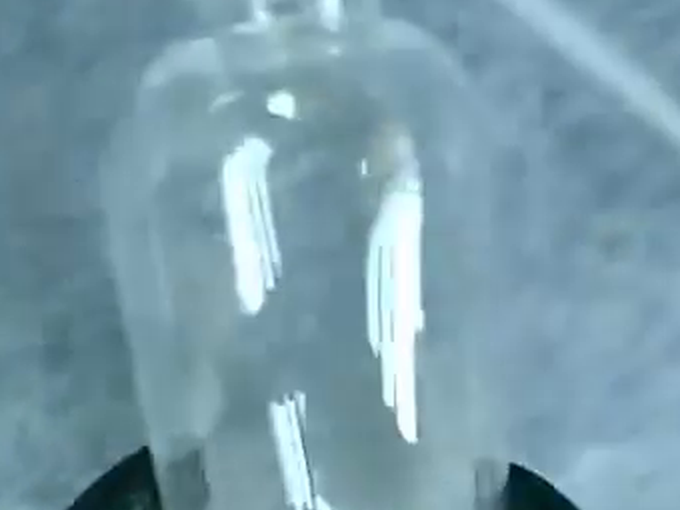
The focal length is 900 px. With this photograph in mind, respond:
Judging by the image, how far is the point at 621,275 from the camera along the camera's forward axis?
0.117m

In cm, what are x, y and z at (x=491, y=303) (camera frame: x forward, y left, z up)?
(11.5, -1.9, -0.6)

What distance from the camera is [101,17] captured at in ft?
0.337

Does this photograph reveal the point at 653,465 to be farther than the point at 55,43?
Yes

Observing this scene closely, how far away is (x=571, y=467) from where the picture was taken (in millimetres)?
125

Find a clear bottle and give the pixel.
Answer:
(301, 271)

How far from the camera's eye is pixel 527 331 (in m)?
0.117

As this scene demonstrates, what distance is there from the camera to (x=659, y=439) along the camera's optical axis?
124 millimetres

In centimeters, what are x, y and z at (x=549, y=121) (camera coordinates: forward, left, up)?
(11.0, -2.5, 1.6)

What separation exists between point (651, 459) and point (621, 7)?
6.1cm

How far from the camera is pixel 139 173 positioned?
0.350 feet

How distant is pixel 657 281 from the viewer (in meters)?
0.117

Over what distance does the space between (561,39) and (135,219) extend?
5.5 centimetres

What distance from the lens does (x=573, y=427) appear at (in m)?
0.123

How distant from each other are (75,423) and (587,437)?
6.9 centimetres

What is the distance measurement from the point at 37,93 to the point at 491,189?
54 mm
